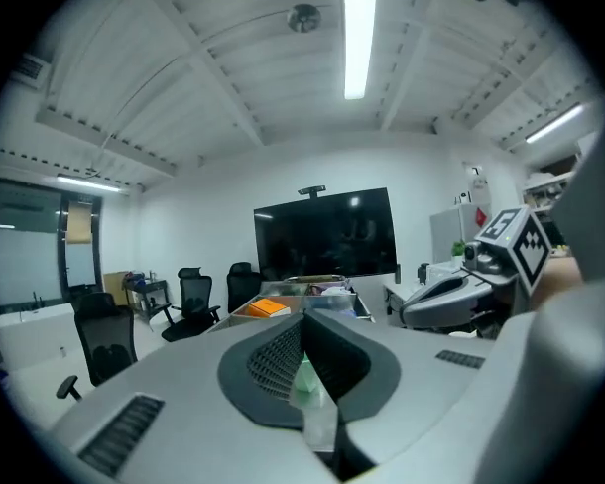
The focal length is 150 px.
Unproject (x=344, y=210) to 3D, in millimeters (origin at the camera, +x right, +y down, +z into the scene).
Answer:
(346, -256, 1191)

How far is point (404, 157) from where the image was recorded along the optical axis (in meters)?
1.557

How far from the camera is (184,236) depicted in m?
2.014

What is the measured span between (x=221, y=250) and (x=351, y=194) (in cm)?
175.2

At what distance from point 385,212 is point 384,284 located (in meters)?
0.898

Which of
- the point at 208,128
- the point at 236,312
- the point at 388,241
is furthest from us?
the point at 208,128

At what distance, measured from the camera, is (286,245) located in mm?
1330

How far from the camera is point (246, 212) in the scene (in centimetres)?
185.4

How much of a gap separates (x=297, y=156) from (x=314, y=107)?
25.41 inches

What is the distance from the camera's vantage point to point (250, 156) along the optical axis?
1.854 metres

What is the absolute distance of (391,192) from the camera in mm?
1597

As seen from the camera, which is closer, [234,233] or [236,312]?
[236,312]

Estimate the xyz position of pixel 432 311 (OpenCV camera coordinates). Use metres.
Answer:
(0.132, 0.072, 0.117)

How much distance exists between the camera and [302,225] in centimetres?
128.6

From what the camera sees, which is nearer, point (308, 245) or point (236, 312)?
point (236, 312)

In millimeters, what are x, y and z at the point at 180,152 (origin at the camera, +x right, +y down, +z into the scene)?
(-1942, -1408, 1757)

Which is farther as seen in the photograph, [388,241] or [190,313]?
[190,313]

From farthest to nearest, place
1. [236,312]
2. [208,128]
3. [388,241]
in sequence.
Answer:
[208,128] > [388,241] > [236,312]

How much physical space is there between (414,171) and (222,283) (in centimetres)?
294.6

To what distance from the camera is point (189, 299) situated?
159.3 cm

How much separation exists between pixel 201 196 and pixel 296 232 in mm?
1718

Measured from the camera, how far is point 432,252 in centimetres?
151.1

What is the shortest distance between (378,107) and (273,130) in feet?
4.674
